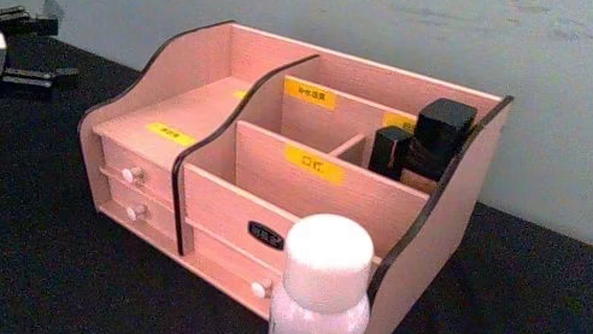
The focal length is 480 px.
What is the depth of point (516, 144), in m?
0.447
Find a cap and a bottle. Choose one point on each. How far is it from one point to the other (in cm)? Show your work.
Cap: pixel (328, 248), depth: about 18.5 cm
Bottle: pixel (321, 306), depth: about 19.0 cm
Gap across the image: about 2.4 cm
Depth gap = 19.0 - 18.5 = 0.5 cm
Distance = sqrt(gap across the image^2 + depth gap^2) = sqrt(2.4^2 + 0.5^2) = 2.5 cm
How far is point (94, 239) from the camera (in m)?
0.405
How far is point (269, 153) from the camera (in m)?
0.357
